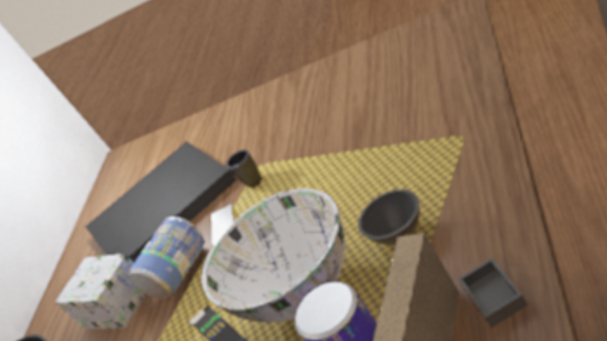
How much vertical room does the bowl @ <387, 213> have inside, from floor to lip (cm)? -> 4.4 cm
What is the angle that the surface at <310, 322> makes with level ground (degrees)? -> 1°
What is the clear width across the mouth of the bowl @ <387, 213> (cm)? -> 7.9 cm
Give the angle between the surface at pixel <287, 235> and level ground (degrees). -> 55°
